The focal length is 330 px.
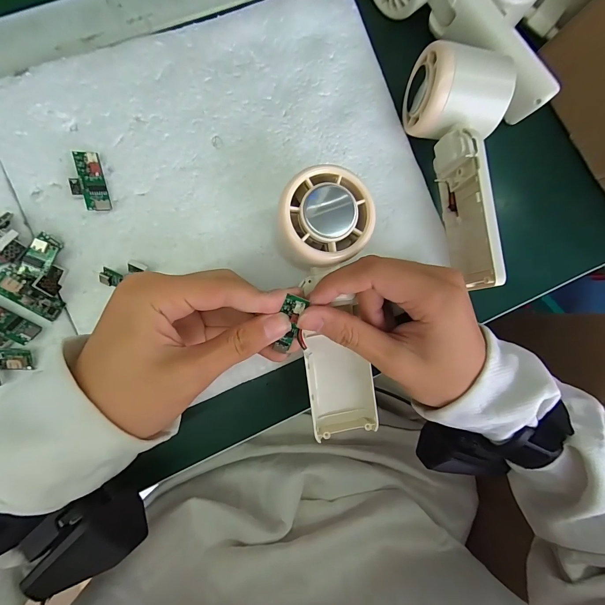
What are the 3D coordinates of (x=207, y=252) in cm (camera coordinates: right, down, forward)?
(-6.7, -3.5, 22.9)

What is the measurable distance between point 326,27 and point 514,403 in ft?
0.946

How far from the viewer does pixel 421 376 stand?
7.53 inches

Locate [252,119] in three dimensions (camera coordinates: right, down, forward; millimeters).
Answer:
(-36, -132, 235)

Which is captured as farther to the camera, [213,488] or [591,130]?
[213,488]

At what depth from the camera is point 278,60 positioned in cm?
24.0

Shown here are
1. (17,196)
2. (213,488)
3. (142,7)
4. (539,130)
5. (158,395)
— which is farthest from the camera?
(213,488)

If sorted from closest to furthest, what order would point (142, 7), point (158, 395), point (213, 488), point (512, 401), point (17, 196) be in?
point (158, 395) → point (512, 401) → point (17, 196) → point (142, 7) → point (213, 488)

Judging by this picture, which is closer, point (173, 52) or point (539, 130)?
point (173, 52)

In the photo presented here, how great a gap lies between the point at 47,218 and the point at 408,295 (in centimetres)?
23.4

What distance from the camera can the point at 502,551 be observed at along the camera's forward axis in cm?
29.6

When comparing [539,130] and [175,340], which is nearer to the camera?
[175,340]

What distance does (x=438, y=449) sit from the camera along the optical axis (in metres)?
0.244

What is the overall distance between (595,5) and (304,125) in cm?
20.1

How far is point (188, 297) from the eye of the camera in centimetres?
17.1

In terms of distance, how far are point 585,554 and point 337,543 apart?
17.3 centimetres

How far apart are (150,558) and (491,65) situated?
40.0cm

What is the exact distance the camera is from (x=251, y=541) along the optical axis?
27.3cm

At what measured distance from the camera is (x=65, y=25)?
22.8 cm

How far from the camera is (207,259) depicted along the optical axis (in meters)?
0.228

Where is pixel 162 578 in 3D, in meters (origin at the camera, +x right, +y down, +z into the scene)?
(-0.092, 0.182, 0.216)

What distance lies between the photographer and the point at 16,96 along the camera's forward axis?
0.705 ft

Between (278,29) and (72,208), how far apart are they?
194 millimetres
